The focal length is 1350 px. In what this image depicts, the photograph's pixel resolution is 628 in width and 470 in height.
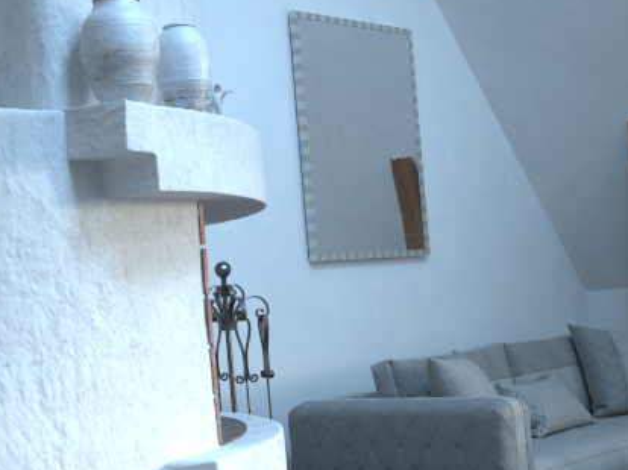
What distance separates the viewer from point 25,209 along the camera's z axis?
3302 millimetres

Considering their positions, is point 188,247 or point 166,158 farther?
point 188,247

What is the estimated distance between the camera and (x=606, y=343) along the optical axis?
6.83 meters

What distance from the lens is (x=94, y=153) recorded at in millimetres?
3375

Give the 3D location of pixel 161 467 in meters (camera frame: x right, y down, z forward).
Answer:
(-0.41, 0.62, 3.57)

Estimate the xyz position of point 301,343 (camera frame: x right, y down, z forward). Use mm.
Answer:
(-61, 505, 6241)

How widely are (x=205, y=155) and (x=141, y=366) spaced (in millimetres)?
597

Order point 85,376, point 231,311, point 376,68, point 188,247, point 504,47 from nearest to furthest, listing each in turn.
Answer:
point 85,376 → point 188,247 → point 231,311 → point 376,68 → point 504,47

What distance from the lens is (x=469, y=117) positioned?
7548mm

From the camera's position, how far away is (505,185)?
25.5ft

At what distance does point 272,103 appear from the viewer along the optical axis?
6.24 metres

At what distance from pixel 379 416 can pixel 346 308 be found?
1.14 meters

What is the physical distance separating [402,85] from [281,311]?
1.54 meters

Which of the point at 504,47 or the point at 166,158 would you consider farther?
the point at 504,47

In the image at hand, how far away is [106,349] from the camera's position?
11.3ft

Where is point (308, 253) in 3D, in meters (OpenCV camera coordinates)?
(-0.03, 0.09, 6.35)

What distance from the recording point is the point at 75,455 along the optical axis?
3.29 metres

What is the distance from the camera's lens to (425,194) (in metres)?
7.14

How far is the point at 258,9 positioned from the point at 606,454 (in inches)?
99.7

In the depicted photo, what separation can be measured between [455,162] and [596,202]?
1011 millimetres

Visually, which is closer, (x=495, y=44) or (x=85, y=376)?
(x=85, y=376)

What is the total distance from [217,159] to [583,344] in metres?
3.61

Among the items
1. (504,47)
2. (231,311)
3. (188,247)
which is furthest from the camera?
(504,47)
